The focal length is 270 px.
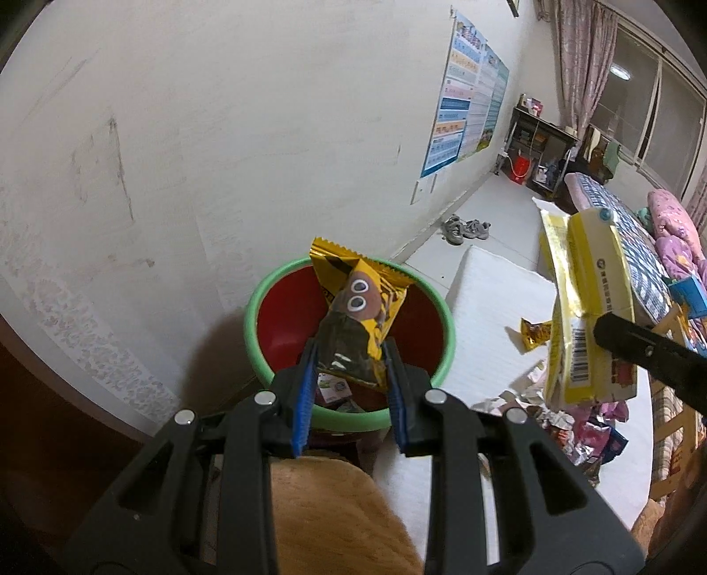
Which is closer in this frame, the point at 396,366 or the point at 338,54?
the point at 396,366

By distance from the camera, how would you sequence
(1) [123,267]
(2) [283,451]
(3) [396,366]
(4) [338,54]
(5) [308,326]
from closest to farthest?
(2) [283,451]
(3) [396,366]
(1) [123,267]
(4) [338,54]
(5) [308,326]

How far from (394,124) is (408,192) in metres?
0.301

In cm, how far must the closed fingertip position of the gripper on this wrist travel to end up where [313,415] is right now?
13.7

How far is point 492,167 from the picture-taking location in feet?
7.062

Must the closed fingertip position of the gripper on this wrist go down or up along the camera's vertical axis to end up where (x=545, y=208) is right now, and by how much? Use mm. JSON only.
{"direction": "up", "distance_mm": 77}

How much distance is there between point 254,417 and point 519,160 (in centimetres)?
286.8

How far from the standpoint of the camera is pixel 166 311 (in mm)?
324

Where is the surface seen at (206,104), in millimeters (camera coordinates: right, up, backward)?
(-160, 190, -221)

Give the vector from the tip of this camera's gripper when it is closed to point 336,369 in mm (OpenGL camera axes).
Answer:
(-5, 2, 37)

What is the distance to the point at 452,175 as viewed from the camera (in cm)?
113.8

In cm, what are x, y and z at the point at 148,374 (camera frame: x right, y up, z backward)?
(-33.3, -15.8, -33.0)

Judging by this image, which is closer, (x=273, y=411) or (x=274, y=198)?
(x=273, y=411)

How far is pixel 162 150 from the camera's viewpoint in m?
0.213

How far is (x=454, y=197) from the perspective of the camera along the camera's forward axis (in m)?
1.392

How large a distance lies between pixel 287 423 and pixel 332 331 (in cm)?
3.8

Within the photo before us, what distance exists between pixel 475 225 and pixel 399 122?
36.38 inches

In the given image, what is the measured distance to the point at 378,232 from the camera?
2.580ft

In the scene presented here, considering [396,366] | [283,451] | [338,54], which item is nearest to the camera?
[283,451]

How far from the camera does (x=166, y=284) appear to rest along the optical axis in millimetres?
304

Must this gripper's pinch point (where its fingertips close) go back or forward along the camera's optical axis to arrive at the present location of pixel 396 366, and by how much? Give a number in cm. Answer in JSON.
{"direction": "back", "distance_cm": 3.7}

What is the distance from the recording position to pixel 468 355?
1.048ft

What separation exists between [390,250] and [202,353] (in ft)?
2.320

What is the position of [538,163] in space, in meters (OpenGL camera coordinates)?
(1.884, 1.151, -2.079)

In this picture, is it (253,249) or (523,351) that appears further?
(253,249)

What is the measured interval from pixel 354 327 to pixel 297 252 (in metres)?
0.442

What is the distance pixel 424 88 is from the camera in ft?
1.808
